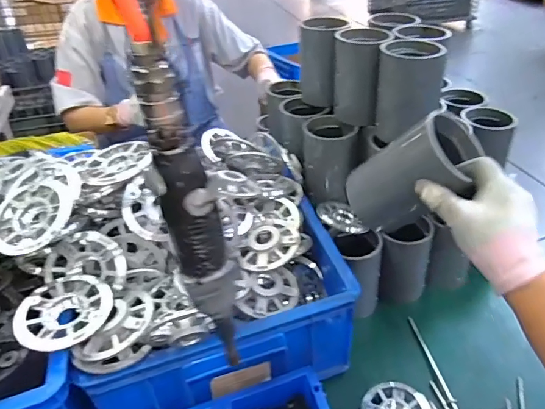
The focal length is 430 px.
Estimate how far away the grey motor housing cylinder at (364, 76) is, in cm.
61.8
